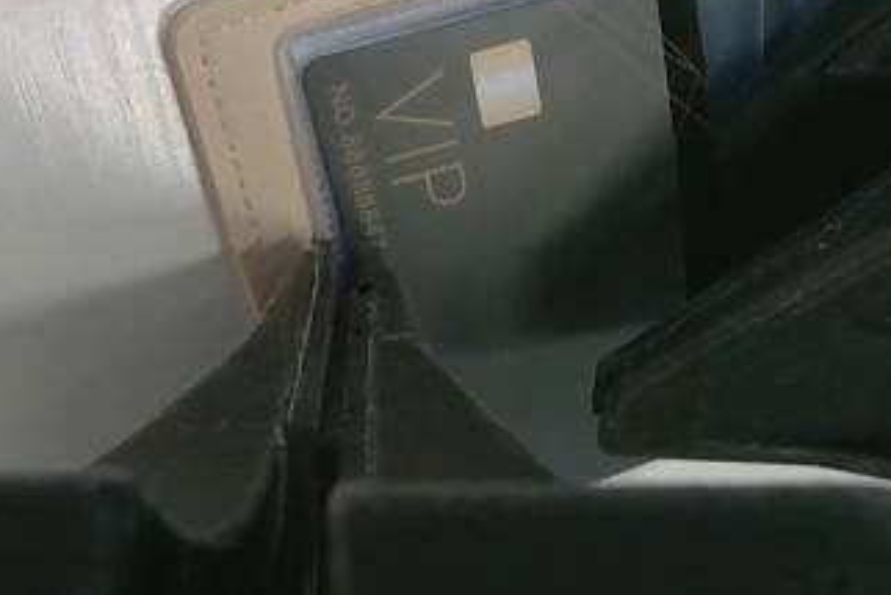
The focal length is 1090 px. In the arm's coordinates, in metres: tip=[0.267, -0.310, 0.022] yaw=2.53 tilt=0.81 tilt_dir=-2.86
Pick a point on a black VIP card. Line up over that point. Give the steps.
Black VIP card: at (513, 150)
Going straight down, the gripper lands at: (336, 279)
Offset right in the picture: about 0.023 m
Offset up in the picture: about 0.018 m
Picture right, in the arm's axes = (cos(yaw), sin(yaw)) = (cos(2.53), sin(2.53)) = (-0.819, 0.574)
Picture up, in the arm's axes = (-sin(yaw), cos(yaw)) = (-0.574, -0.819)
Move = offset right * picture right + offset up * picture up = 0.023 * (-0.819, 0.574) + 0.018 * (-0.574, -0.819) = (-0.029, -0.002) m
New position = tip + move = (0.267, -0.310) + (-0.029, -0.002) = (0.238, -0.312) m
Length of the move = sqrt((-0.029)^2 + (-0.002)^2) = 0.029 m
Lined up to begin with (within 0.02 m)? 0.029 >= 0.02, so no
